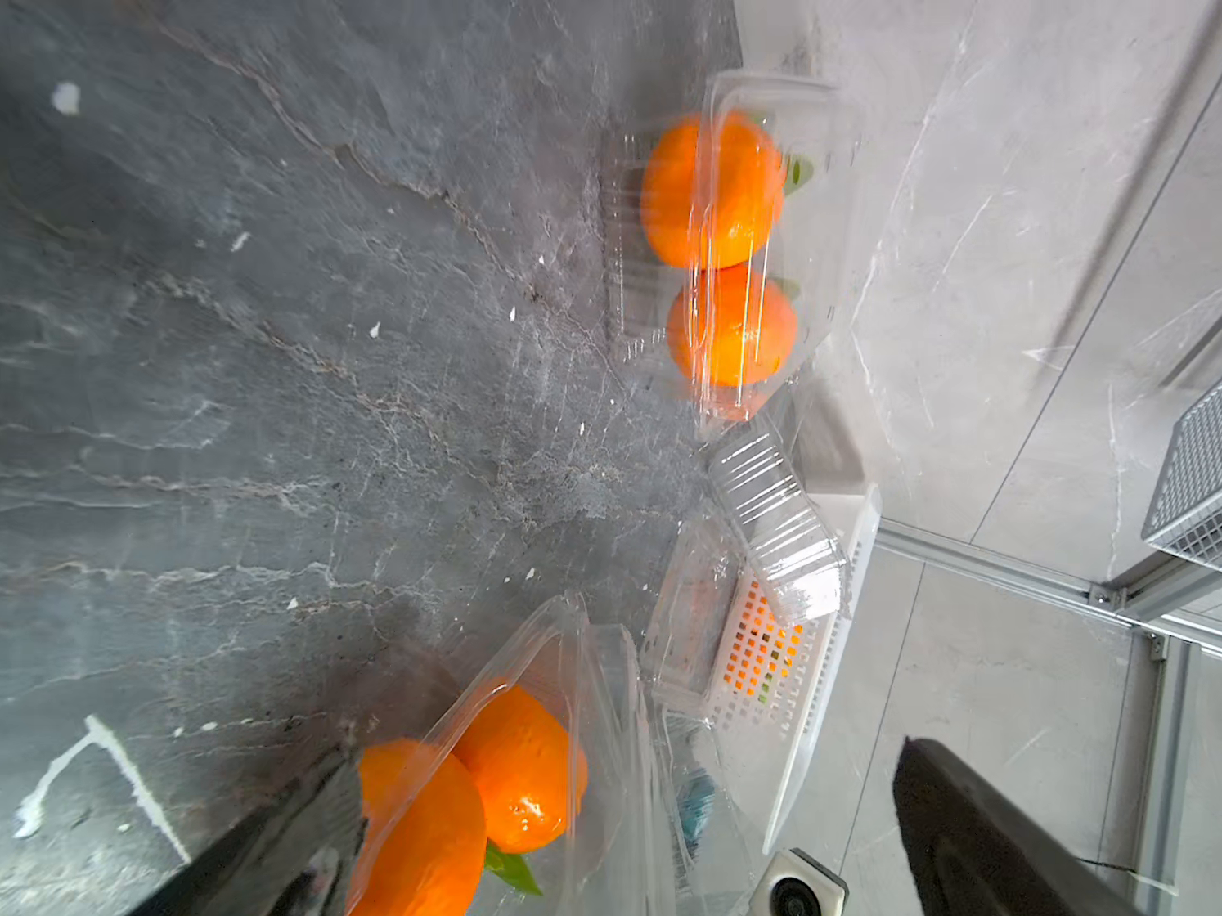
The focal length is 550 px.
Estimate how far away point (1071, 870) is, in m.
0.07
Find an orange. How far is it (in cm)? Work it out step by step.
Pixel: (710, 236)
Endpoints: (641, 190), (783, 190)
Size in the image = 783 - 641 = 142 px
True size ≈ 6.0 cm
Depth = focal length × true size / size in the image = 550 × 6.0 / 142 = 23.2 cm
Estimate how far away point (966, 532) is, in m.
0.76
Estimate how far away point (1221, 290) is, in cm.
33.3
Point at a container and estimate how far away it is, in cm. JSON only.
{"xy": [710, 335], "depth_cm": 24.6}
